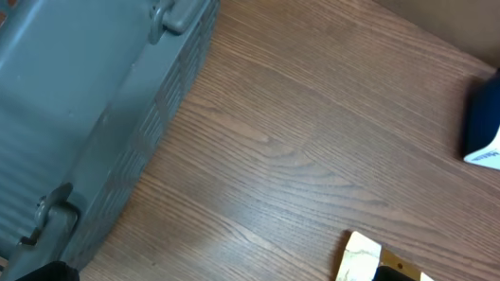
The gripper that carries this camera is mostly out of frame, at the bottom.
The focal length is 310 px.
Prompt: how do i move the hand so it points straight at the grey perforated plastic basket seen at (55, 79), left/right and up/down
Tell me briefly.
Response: 0.219 m left and 0.005 m up, then it's aligned.

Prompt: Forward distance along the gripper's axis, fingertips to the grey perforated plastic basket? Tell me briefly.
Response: 0.342 m ahead.

